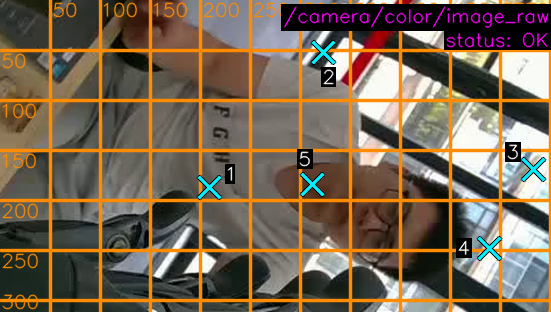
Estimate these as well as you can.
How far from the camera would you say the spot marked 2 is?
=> I'd say 3.51 m.
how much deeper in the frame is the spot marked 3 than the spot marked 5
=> Depth difference is 2.15 m.
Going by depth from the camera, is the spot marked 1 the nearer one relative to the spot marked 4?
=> Yes.
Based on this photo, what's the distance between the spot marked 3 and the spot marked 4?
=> roughly 0.51 m
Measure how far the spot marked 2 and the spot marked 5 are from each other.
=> Around 2.71 m.
